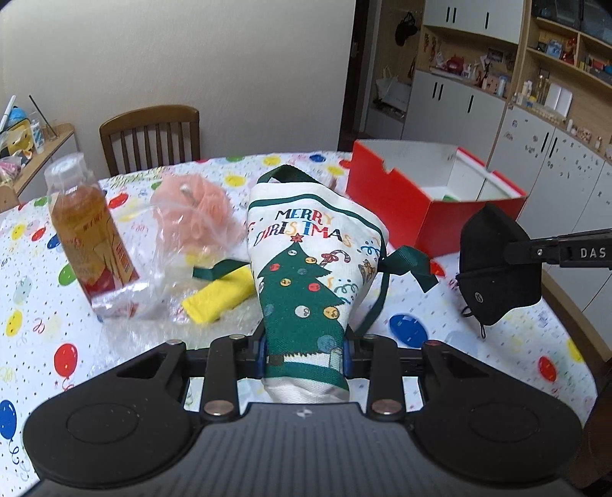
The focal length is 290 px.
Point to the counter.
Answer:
(46, 325)

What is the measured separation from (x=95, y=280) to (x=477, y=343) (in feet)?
1.453

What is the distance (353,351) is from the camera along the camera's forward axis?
105mm

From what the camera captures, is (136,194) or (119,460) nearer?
(119,460)

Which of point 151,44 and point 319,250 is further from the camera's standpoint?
point 151,44

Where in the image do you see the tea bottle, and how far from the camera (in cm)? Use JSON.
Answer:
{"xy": [89, 233], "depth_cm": 21.3}

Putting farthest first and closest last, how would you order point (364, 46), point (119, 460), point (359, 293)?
point (364, 46) → point (359, 293) → point (119, 460)

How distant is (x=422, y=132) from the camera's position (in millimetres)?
2280

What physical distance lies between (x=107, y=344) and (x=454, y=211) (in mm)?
463

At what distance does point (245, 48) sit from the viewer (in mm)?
968

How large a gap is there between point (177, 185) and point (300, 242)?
0.853 ft

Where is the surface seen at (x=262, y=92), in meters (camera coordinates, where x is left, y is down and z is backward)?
(0.184, -0.733, -1.137)

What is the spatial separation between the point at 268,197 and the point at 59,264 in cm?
39.1

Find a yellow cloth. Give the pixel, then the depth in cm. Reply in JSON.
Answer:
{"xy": [217, 298], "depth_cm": 30.2}

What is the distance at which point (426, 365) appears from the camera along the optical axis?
0.083m

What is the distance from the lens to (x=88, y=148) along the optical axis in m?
0.938

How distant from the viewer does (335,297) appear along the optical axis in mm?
131

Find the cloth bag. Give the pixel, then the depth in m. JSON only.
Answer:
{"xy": [306, 275], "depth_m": 0.140}

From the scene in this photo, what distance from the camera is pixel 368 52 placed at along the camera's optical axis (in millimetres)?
2486

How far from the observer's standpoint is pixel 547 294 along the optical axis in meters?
1.399

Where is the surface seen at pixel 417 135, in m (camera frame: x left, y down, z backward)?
(-1.058, -1.113, -2.352)

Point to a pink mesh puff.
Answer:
(195, 213)
